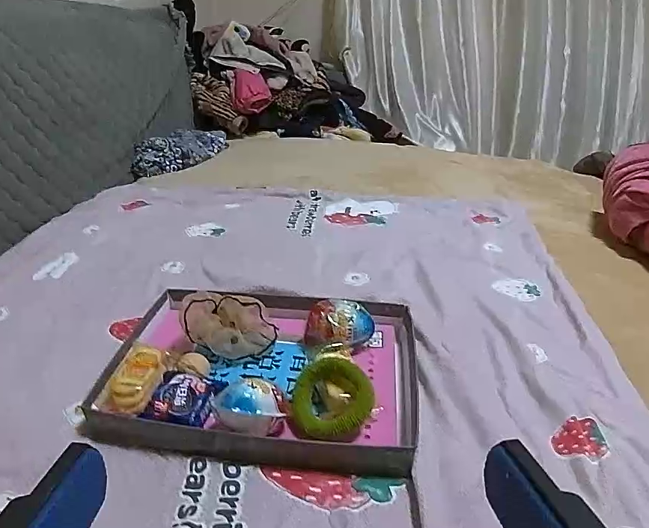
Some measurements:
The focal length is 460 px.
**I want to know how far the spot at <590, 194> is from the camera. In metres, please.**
approx. 1.27m

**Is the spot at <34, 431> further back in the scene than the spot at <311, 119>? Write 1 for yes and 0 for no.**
0

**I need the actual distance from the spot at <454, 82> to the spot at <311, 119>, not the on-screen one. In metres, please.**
approx. 1.00m

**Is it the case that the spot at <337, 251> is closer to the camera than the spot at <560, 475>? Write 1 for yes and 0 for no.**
0

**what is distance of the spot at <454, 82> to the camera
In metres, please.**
approx. 2.44m

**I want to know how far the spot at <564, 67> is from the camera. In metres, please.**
approx. 2.38m

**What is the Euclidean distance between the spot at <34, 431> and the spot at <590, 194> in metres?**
approx. 1.49m

